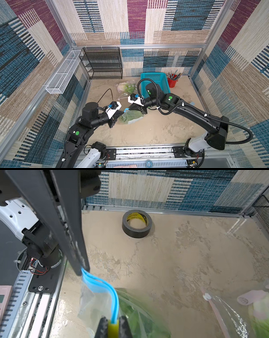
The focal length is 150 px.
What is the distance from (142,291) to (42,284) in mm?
285

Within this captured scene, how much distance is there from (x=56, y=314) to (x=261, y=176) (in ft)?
2.685

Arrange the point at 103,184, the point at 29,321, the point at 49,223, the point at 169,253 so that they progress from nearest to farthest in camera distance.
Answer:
the point at 49,223, the point at 29,321, the point at 169,253, the point at 103,184

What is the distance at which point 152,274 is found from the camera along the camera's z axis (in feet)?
1.517

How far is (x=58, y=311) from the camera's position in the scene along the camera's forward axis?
36.1 cm

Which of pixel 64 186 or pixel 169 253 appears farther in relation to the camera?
pixel 169 253

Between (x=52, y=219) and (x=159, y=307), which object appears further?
(x=159, y=307)

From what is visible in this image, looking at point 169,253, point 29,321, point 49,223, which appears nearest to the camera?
point 49,223

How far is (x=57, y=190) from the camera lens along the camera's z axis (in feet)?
0.316

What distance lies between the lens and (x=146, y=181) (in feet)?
1.910

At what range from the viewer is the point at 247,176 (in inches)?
23.69

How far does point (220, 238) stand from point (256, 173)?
259mm

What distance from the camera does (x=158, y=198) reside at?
64.9 cm

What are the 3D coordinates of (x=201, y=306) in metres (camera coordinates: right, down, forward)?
(0.179, 0.131, 0.441)

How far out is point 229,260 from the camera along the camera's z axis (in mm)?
539

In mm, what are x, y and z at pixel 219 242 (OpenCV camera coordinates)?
(295, -40, 573)

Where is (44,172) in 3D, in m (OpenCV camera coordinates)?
(-0.067, -0.057, 0.097)

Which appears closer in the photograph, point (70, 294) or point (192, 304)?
point (70, 294)

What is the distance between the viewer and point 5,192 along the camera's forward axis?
4.12 inches

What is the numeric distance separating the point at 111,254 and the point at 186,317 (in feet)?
0.869

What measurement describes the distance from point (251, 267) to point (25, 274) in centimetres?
70.9

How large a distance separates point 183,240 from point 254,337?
292 mm

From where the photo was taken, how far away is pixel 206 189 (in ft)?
2.073
